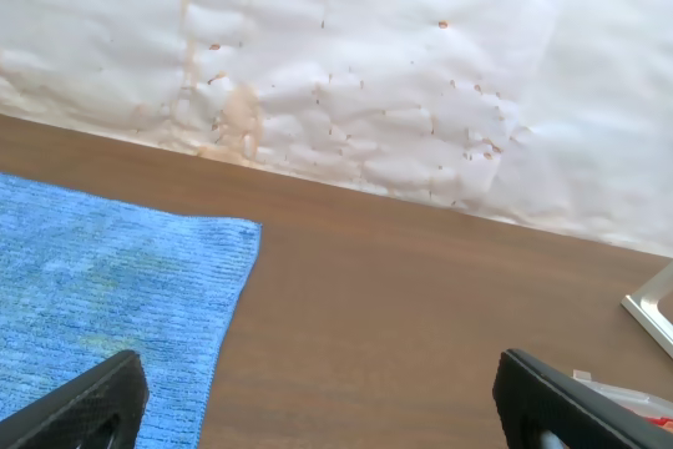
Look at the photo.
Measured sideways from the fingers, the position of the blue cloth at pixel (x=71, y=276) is twenty-two centimetres left.
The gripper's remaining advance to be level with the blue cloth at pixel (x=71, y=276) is twenty centimetres.
